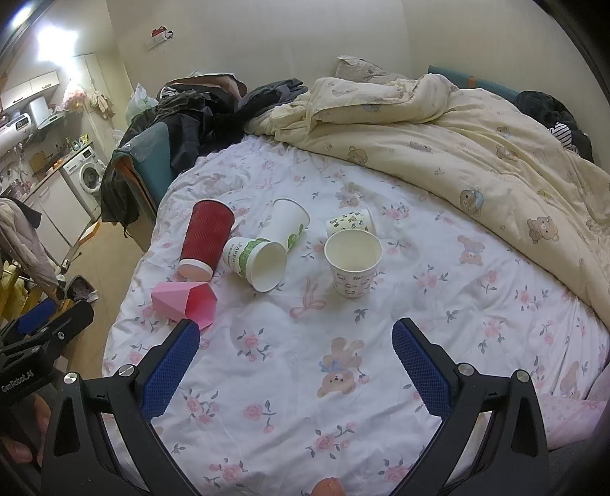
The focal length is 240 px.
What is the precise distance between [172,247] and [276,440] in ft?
1.258

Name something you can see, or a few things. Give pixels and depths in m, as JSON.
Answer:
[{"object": "floral bedsheet", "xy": [289, 381], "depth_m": 0.244}, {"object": "plain white cup", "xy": [288, 223], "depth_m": 0.362}, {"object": "red ribbed cup", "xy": [206, 238], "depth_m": 0.369}, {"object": "green-and-white paper cup", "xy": [257, 263], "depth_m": 0.312}, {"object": "cream duvet", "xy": [457, 145], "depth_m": 0.424}, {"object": "small spotted cup", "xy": [351, 221], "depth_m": 0.336}]

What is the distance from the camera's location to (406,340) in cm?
9.1

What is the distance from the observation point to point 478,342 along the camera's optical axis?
20.8 cm

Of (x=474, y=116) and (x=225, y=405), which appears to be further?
(x=474, y=116)

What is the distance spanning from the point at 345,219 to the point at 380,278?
0.329 ft

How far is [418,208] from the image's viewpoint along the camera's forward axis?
38.8 cm

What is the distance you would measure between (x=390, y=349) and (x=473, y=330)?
0.116 m

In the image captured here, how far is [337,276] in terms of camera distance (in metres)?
0.280

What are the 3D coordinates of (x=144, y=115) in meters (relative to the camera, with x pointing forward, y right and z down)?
(0.703, -0.632, -0.578)

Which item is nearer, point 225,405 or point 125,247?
point 225,405

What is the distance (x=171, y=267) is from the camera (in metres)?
0.385

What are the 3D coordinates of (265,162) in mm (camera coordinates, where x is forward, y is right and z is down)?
(621, -84, -257)

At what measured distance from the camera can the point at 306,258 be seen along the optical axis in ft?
1.214

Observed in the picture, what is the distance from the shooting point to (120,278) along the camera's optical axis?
3.907ft

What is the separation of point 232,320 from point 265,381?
0.105m

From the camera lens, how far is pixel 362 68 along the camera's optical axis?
1167mm

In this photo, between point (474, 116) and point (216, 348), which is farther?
point (474, 116)
